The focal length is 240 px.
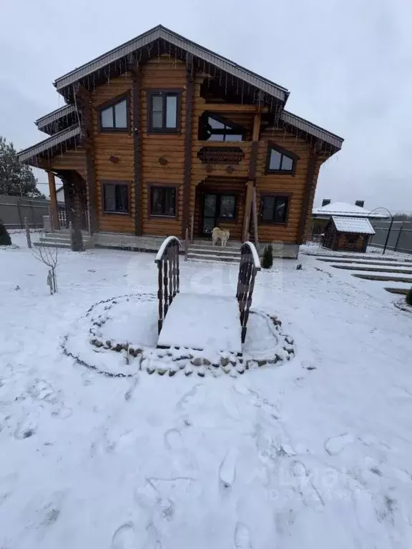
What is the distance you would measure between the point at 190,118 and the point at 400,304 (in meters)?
10.1

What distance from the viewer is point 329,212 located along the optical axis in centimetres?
2333

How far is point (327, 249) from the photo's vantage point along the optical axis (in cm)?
1677

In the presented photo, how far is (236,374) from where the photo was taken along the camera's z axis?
325cm

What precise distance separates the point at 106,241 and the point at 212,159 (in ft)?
21.0

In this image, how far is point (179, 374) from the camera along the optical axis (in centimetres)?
321

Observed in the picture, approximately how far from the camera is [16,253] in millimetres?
9406

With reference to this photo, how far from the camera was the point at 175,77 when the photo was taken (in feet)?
32.1

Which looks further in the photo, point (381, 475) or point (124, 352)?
point (124, 352)

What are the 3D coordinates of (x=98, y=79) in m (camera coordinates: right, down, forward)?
(-4.63, -8.38, 10.16)

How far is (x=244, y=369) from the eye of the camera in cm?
333

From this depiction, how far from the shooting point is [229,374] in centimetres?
326

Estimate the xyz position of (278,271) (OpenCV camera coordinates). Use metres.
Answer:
(2.81, -0.10, 9.16)

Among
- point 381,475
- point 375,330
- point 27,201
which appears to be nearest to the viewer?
point 381,475

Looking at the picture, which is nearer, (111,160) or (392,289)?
(392,289)

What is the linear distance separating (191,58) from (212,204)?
582 centimetres

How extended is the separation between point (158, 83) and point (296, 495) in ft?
42.5

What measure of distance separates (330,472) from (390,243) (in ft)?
70.4

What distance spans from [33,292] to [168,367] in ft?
14.4

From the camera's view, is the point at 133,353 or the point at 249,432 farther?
the point at 133,353

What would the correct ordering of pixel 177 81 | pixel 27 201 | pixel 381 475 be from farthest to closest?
pixel 27 201 → pixel 177 81 → pixel 381 475

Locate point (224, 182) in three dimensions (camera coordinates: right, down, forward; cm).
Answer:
(90, -454, 1166)

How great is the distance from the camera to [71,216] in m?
10.2
